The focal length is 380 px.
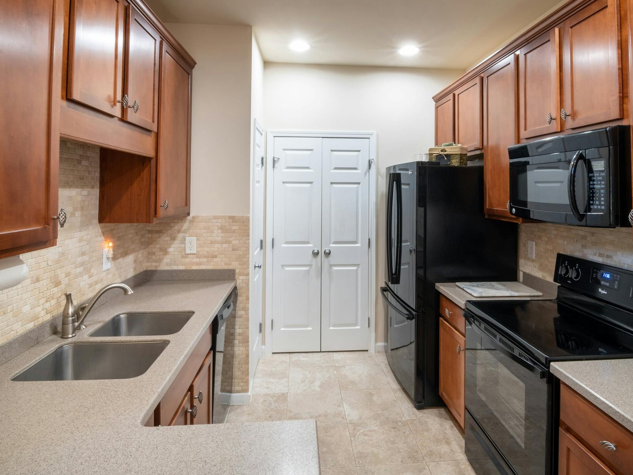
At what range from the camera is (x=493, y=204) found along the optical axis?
7.87 ft

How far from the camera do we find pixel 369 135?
3.42 m

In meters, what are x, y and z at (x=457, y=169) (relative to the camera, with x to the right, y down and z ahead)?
(0.96, -0.46, 2.52)

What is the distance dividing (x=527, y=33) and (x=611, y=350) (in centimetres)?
163

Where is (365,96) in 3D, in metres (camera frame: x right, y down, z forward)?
(0.45, -1.29, 3.45)

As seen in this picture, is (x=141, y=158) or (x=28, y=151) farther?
(x=141, y=158)

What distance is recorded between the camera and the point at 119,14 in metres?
1.65

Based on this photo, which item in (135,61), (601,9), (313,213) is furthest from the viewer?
(313,213)

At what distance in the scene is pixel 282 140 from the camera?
3.40 metres

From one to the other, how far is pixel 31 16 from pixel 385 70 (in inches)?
116

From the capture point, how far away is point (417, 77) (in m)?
3.46

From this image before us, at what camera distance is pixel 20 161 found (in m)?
1.02

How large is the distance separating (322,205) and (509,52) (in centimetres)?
185

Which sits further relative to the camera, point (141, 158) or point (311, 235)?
point (311, 235)

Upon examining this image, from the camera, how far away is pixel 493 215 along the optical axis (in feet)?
8.01

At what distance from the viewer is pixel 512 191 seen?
206 centimetres

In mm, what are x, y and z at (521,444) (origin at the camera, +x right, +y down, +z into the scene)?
(845, 851, 1533)

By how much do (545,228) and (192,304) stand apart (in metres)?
2.16

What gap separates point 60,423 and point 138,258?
1.61 meters

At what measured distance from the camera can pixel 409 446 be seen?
222 cm

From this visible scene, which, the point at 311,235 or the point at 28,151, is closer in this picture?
the point at 28,151

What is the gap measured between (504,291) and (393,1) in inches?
74.8

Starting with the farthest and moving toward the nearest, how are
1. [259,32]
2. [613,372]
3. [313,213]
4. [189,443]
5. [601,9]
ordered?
[313,213], [259,32], [601,9], [613,372], [189,443]
